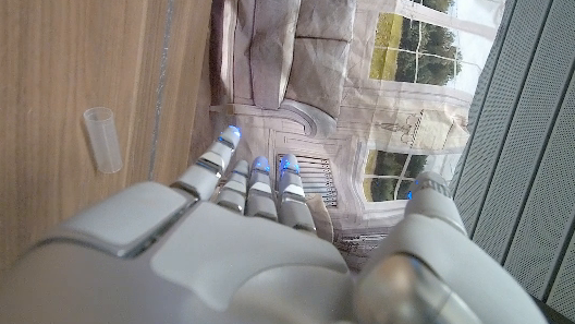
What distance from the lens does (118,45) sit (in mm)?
255

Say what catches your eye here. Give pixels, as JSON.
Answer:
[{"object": "small clear cap", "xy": [104, 138]}]

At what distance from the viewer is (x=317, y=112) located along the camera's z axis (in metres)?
0.710

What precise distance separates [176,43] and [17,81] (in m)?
0.300

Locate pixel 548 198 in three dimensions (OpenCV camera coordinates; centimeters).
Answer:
(120.9, 15.4, 112.2)

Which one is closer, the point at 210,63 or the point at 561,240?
the point at 210,63

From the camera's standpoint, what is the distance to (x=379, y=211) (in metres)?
0.759

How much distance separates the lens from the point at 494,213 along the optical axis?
4.319ft

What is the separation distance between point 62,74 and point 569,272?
5.469ft

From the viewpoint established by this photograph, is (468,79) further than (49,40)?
Yes

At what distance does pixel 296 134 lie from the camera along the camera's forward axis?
68.5 cm

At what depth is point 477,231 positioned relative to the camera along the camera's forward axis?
138.5cm

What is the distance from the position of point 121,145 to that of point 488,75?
1916 mm

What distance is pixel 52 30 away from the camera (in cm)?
17.6

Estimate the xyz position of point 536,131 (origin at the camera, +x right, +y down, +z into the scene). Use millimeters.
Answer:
(1248, -141, 1212)

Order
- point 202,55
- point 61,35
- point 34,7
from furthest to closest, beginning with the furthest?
point 202,55 > point 61,35 > point 34,7

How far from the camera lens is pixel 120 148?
11.93 inches

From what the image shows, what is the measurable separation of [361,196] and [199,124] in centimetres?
50.6
